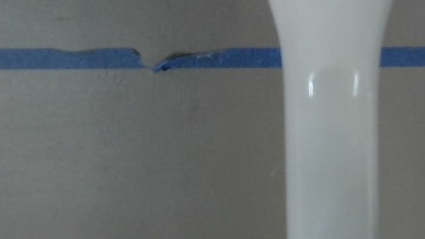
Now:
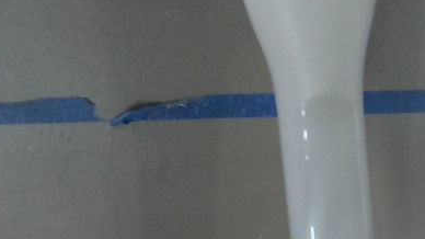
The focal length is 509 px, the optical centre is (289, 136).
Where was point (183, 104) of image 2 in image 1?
[210, 55]
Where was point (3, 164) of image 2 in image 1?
[70, 102]
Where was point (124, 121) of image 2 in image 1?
[163, 68]
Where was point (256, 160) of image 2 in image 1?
[270, 104]
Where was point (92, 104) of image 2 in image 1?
[138, 54]
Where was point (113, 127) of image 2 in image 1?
[155, 73]
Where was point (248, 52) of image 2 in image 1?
[262, 12]
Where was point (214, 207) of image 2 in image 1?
[236, 143]
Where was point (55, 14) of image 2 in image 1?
out of view
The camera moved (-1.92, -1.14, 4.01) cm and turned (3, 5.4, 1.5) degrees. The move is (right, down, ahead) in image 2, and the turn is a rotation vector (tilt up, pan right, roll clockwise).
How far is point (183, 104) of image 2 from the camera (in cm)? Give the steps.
Match in image 1: (210, 55)
Lens distortion: small
Corrected for the turn = (210, 55) rotated by (-3, -5.4, -1.5) degrees = (159, 84)
Shift in x = 159 - 183 = -24 px
Pixels from centre = 159 - 289 = -130 px
Depth = (focal length × move right - pixels from centre × move ahead) / shift = (509 × (-1.92) - (-130) × 4.01) / (-24) = (-977.28 - (-521.3)) / (-24) = -455.98 / (-24) = 19.0 cm
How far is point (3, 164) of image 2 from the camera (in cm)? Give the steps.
Match in image 1: (70, 102)
Lens distortion: small
Corrected for the turn = (70, 102) rotated by (-3, -5.4, -1.5) degrees = (11, 134)
Shift in y = 134 - 164 = -30 px
Pixels from centre = 134 - 136 = -2 px
Depth = (focal length × move down - pixels from centre × move ahead) / shift = (509 × (-1.14) - (-2) × 4.01) / (-30) = (-580.26 - (-8.02)) / (-30) = -572.24 / (-30) = 19.1 cm
